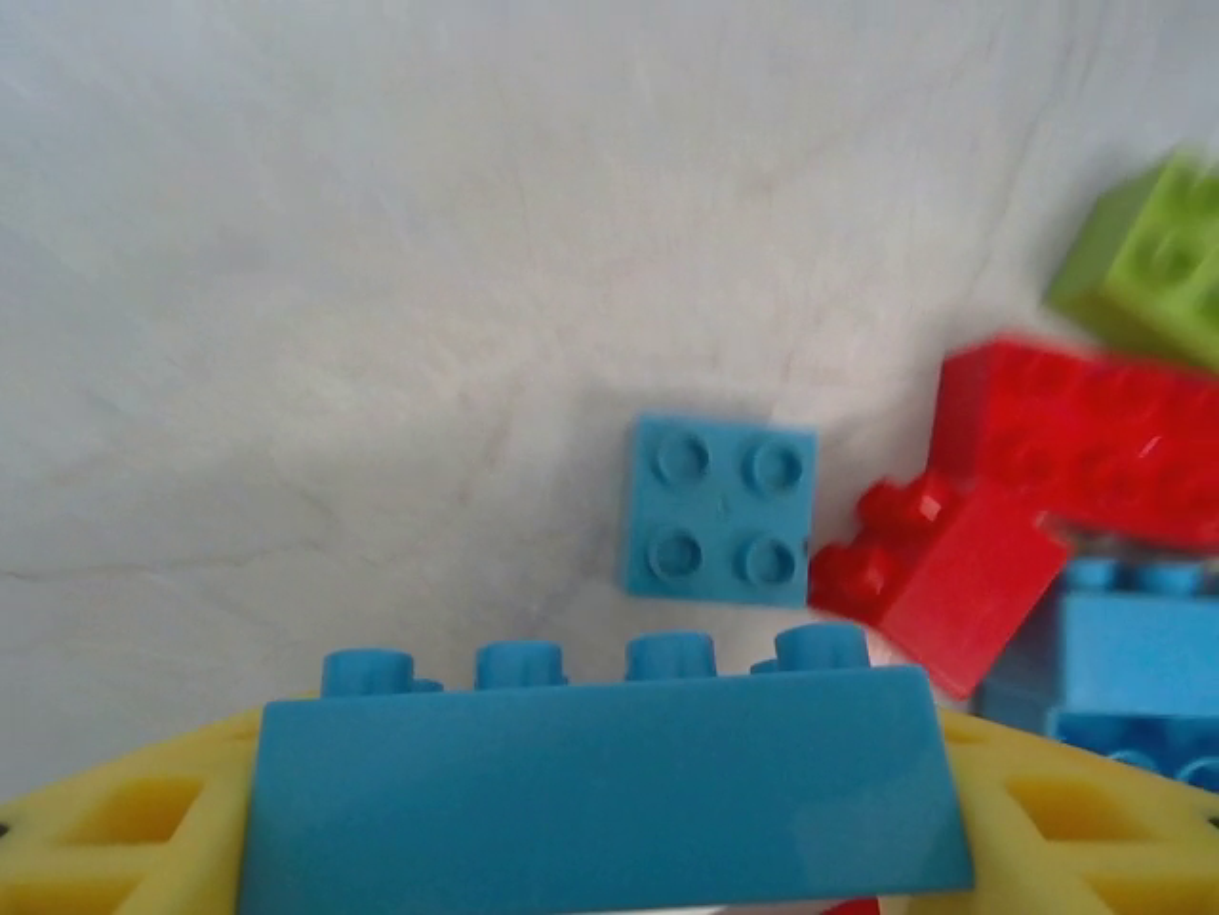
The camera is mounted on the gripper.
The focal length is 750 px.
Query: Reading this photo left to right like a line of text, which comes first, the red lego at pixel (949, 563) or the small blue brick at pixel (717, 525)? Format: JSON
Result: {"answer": "the small blue brick"}
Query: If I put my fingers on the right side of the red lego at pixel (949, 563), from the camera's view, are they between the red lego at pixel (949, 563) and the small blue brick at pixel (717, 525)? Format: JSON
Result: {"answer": "no"}
